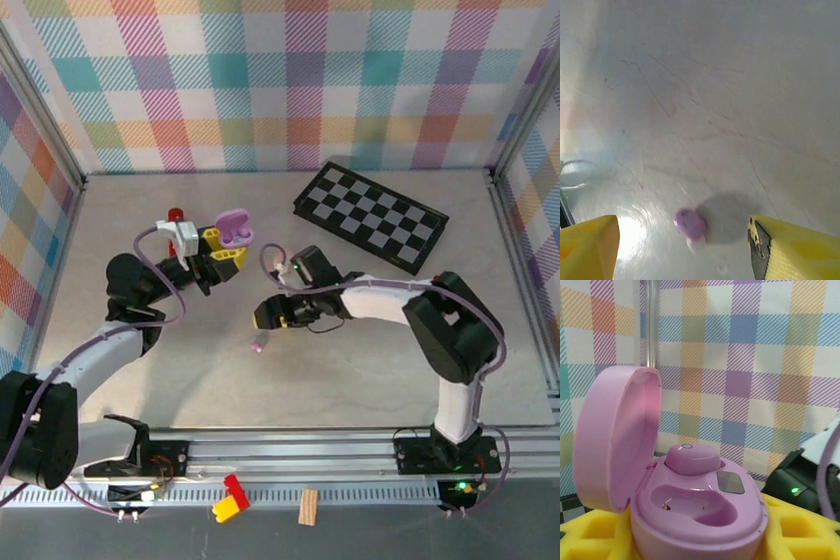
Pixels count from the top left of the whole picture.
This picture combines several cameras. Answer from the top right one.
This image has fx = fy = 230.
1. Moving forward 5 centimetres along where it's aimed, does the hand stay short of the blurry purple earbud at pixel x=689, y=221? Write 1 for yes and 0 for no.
0
